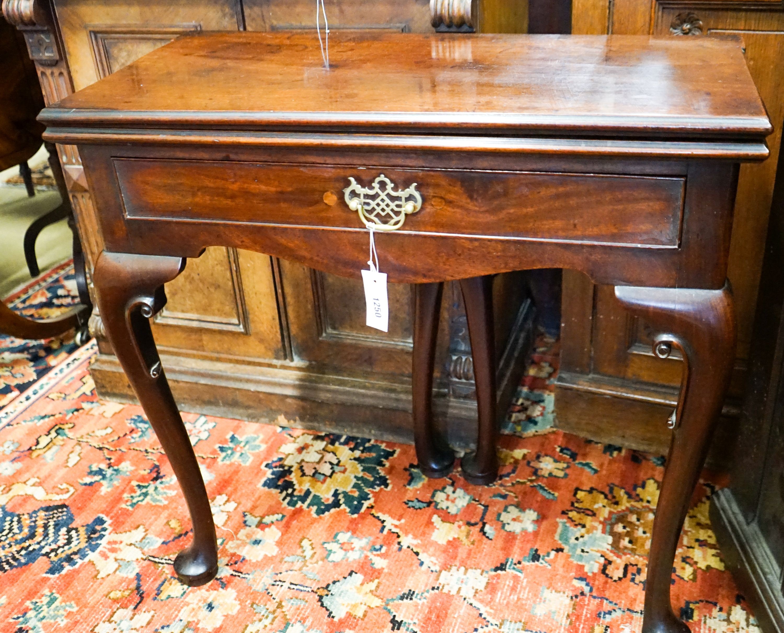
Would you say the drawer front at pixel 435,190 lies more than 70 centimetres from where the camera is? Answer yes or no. Yes
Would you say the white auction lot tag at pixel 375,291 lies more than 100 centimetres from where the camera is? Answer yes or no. Yes
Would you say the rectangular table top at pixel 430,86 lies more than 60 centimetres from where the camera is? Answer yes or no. Yes
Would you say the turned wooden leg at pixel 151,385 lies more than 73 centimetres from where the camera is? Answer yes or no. Yes
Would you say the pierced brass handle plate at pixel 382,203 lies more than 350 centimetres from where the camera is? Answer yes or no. No
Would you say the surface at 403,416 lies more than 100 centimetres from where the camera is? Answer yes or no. Yes
